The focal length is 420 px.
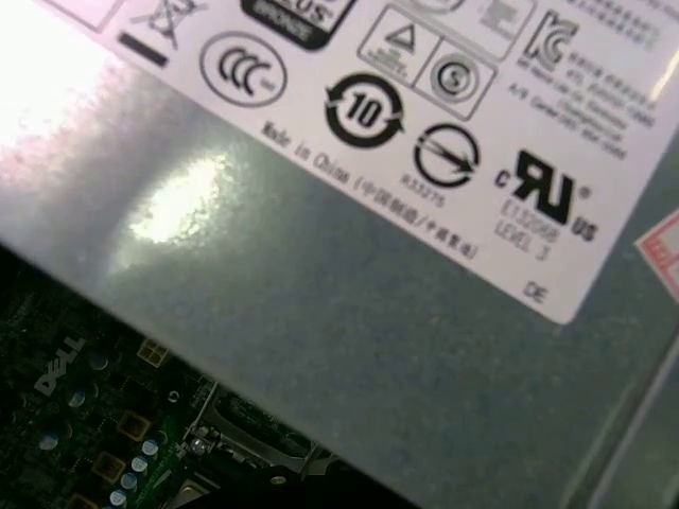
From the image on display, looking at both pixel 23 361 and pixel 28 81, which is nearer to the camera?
pixel 28 81

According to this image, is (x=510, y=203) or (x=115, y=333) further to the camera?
(x=115, y=333)

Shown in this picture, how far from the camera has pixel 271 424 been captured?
173 mm

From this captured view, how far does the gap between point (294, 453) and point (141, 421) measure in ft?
0.20

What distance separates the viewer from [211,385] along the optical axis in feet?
0.57

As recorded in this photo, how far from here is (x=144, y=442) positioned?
16.1 centimetres

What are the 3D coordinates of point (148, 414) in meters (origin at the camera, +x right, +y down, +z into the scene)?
(-0.077, 0.062, 0.167)

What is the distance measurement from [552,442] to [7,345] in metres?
0.20

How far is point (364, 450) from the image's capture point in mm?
35

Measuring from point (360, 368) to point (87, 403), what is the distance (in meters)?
0.18

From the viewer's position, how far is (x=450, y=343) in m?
0.04

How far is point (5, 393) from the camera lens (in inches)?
6.61

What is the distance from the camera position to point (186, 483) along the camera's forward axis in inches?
6.47

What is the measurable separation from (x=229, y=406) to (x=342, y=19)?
0.538 feet

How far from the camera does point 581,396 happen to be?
3.6cm

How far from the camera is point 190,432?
0.547 ft

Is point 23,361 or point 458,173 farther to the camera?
point 23,361

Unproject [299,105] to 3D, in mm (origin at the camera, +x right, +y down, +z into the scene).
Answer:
(-4, -13, 37)

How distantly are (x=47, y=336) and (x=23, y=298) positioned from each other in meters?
0.02

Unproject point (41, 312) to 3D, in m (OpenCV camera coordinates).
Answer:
(-0.123, 0.022, 0.171)
